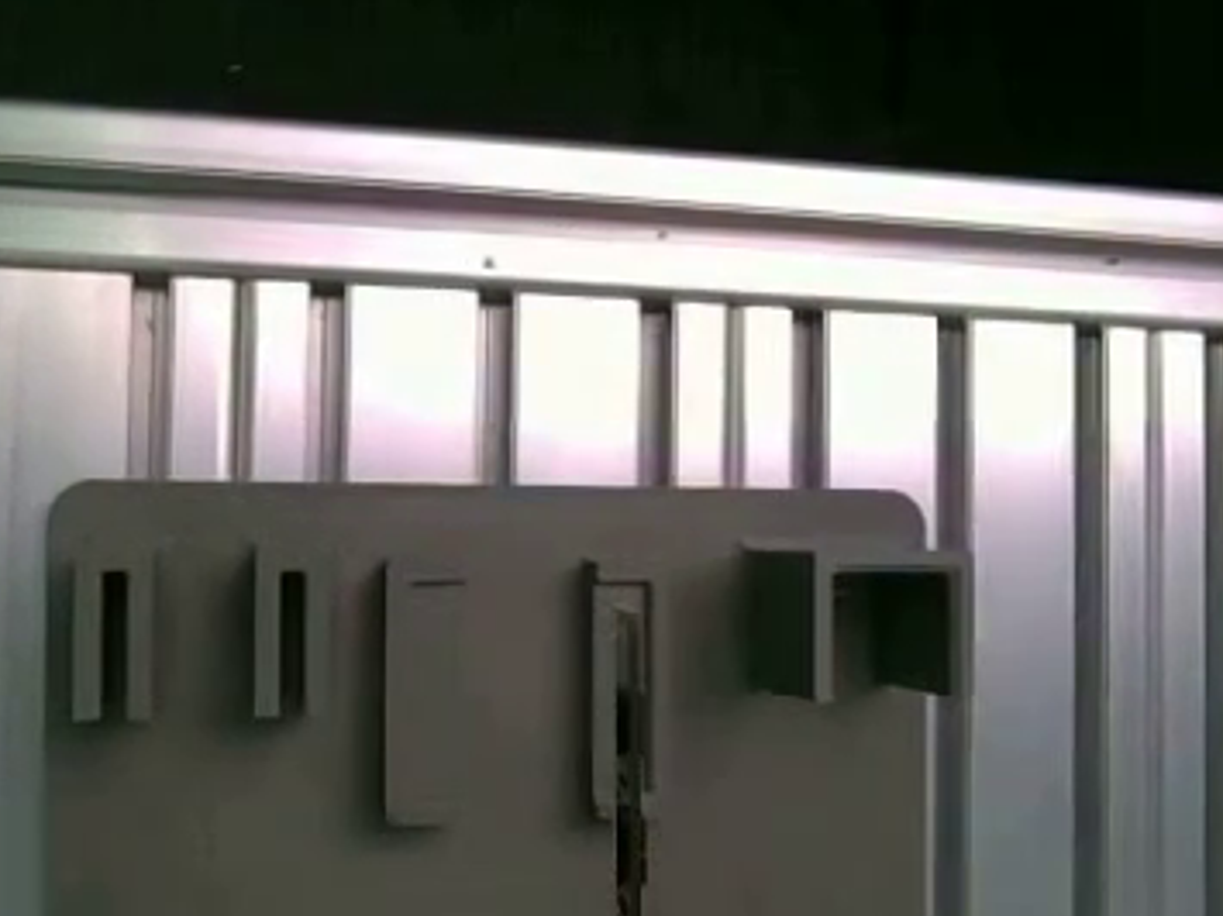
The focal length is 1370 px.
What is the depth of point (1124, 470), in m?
0.359
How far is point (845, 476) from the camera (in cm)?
34.1
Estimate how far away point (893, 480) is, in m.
0.344
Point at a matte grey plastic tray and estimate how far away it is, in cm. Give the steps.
Position in the image: (332, 759)
Opposite edges: (49, 874), (925, 874)
Size in the image = 925 − 49 = 876 px
Actual size ≈ 20.5 cm
Depth = focal length × actual size ÷ size in the image = 1370 × 20.5 ÷ 876 = 32.1 cm
